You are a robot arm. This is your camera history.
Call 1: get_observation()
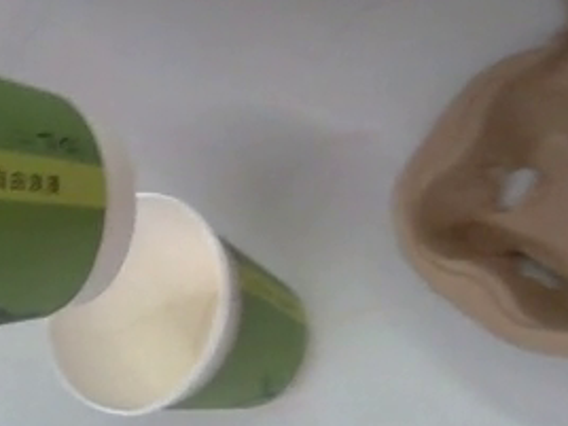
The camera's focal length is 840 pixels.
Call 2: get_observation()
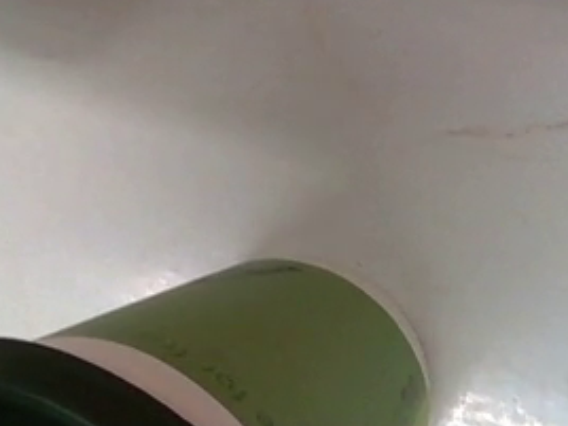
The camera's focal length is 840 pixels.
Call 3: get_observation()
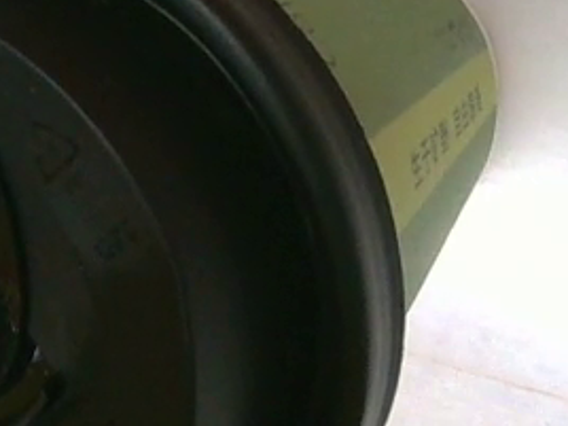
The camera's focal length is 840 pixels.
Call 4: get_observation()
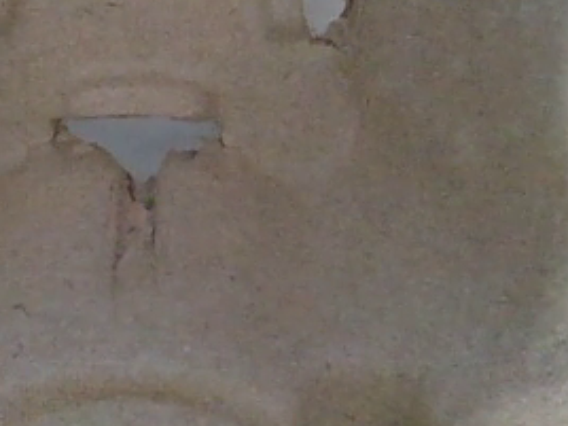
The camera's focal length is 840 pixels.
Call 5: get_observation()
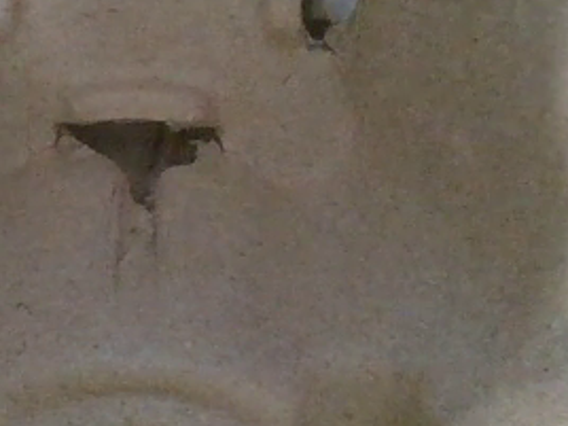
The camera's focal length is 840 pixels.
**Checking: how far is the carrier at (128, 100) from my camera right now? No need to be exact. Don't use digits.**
eleven centimetres

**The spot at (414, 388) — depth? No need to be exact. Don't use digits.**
nine centimetres

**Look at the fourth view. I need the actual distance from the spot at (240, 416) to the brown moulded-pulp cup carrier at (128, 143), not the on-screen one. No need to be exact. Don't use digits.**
five centimetres

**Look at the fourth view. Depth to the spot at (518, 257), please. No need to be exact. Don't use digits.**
nine centimetres

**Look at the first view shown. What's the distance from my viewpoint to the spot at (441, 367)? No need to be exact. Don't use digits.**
thirty-seven centimetres

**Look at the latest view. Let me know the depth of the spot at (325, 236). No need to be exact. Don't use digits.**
ten centimetres

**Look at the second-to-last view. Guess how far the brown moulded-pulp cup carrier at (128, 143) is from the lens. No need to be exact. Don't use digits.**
eleven centimetres

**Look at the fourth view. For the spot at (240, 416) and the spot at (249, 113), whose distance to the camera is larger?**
the spot at (249, 113)

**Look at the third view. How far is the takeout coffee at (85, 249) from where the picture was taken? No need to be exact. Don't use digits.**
seven centimetres

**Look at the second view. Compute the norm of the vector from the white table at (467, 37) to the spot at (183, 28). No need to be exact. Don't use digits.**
seven centimetres

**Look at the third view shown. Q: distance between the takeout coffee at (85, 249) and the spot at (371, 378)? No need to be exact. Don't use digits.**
three centimetres

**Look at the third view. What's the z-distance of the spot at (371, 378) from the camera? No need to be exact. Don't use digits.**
eight centimetres

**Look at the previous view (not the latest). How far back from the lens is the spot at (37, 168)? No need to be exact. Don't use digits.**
ten centimetres

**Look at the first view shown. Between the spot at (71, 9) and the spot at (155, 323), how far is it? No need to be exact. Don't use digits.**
twenty-six centimetres

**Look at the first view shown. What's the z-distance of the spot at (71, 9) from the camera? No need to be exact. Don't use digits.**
fifty-five centimetres

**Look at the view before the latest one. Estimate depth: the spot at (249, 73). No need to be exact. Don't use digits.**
eleven centimetres

